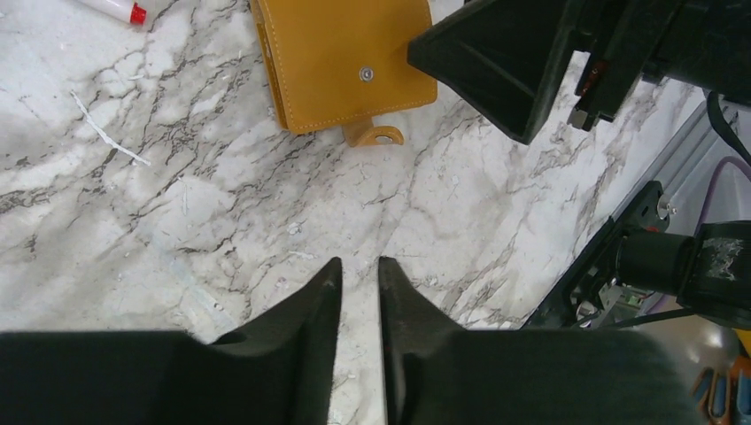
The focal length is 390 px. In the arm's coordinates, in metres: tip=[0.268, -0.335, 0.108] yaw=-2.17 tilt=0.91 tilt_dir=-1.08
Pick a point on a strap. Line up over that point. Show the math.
Strap: pixel (363, 135)
Where the gripper would land: (283, 234)
Offset right in the picture: about 0.049 m
Offset up in the picture: about 0.060 m
Picture right, in the arm's axes = (cos(yaw), sin(yaw)) = (cos(-2.17), sin(-2.17)) = (-0.564, -0.826)
Picture up, in the arm's axes = (-sin(yaw), cos(yaw)) = (0.826, -0.564)
Move = offset right * picture right + offset up * picture up = 0.049 * (-0.564, -0.826) + 0.060 * (0.826, -0.564) = (0.022, -0.074) m
Target = tip + move = (0.268, -0.335) + (0.022, -0.074) = (0.290, -0.409) m
Length of the move = sqrt(0.022^2 + (-0.074)^2) = 0.077 m
Lined up before the move (within 0.02 m)? 0.077 >= 0.02, so no
